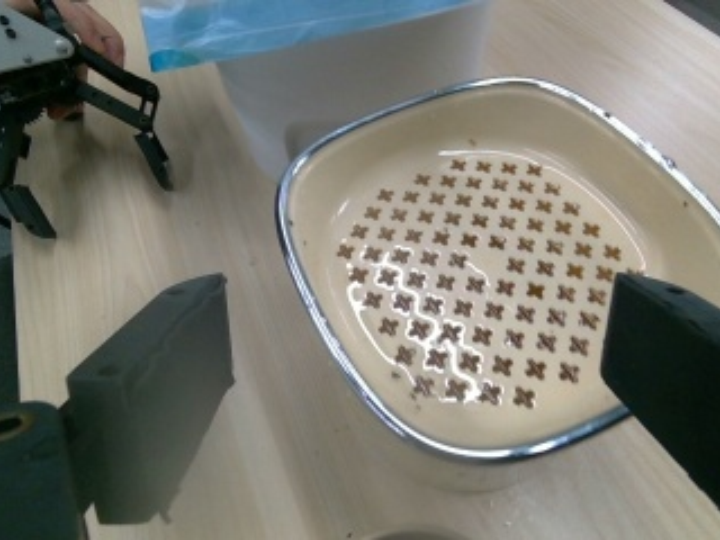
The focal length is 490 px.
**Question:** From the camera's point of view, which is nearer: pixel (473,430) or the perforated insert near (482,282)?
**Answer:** pixel (473,430)

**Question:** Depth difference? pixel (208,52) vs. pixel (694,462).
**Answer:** 12.6 cm

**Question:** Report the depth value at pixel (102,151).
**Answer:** 39.3 cm

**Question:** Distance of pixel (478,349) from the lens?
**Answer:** 17.1 cm

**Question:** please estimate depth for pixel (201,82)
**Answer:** 43.3 cm

